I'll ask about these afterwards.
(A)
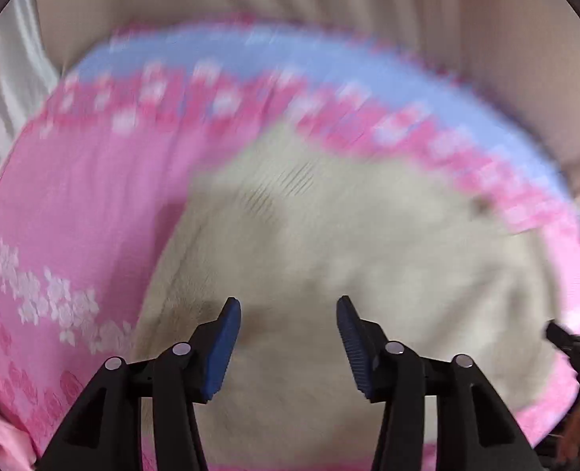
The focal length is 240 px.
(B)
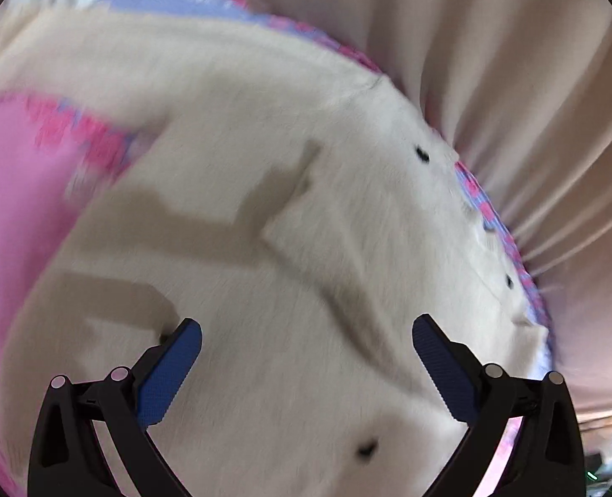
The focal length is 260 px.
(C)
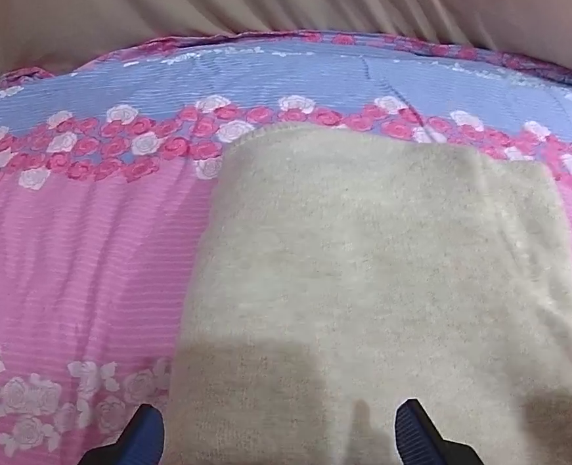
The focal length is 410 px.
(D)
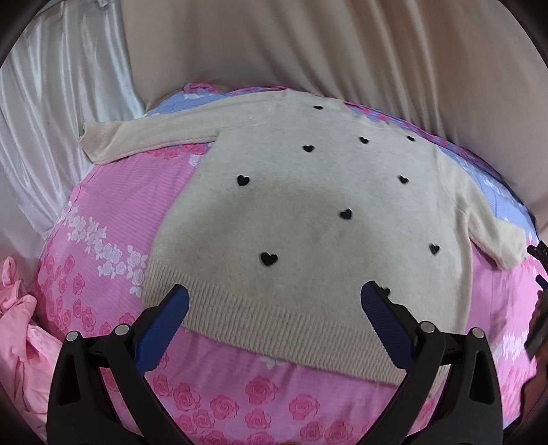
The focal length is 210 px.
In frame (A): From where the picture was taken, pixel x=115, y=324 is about 0.149 m away.
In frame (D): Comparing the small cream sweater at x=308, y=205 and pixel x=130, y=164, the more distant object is pixel x=130, y=164.
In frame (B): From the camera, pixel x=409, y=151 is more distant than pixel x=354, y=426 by 0.106 m.
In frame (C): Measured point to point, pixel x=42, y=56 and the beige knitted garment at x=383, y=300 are 0.632 m apart.
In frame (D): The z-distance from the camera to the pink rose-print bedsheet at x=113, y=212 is 0.301 m.
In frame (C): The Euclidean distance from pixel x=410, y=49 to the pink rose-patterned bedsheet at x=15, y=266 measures 0.541 m.
